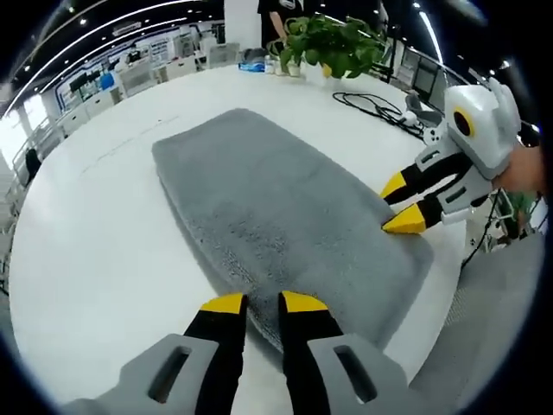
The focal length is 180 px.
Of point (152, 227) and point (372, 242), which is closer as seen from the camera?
point (372, 242)

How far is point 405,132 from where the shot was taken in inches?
14.17

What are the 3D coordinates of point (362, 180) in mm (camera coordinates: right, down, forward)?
(125, -42, 225)

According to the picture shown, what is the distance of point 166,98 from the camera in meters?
0.441

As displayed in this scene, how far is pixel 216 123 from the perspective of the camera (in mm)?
256

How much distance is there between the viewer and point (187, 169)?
0.192 metres

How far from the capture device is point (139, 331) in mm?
105

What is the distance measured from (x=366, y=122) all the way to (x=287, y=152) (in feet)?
0.937

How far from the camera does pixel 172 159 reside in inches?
8.00

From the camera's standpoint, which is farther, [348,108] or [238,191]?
[348,108]

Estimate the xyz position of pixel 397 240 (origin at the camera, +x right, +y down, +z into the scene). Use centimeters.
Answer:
(12.7, 3.0, 15.0)

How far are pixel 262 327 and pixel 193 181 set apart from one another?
0.152 metres

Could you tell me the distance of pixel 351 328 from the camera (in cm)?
10.2

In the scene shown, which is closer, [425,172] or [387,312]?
[387,312]

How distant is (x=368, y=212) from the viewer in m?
0.168

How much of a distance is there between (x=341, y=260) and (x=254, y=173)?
0.121m

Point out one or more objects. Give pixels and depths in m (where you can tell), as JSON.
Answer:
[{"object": "grey towel", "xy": [285, 217], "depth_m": 0.158}, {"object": "white counter", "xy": [95, 259]}]

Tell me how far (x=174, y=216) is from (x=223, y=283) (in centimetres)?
9.2
